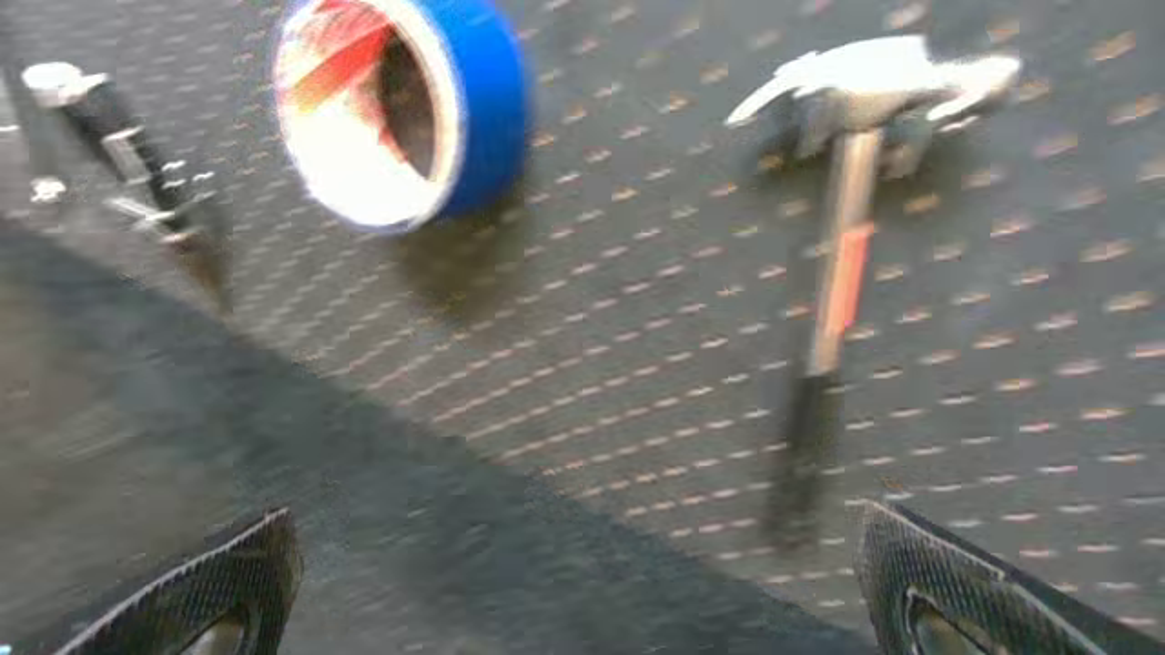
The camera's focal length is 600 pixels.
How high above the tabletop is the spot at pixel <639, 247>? 16.9 cm
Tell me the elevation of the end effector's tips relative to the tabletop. 20.1 cm
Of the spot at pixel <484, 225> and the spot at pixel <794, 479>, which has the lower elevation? the spot at pixel <794, 479>
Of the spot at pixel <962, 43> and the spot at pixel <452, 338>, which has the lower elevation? the spot at pixel <452, 338>
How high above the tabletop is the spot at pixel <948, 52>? 25.6 cm
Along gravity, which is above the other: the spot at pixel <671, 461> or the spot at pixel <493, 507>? the spot at pixel <671, 461>
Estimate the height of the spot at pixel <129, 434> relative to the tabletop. 0.0 cm
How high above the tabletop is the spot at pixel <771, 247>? 18.5 cm
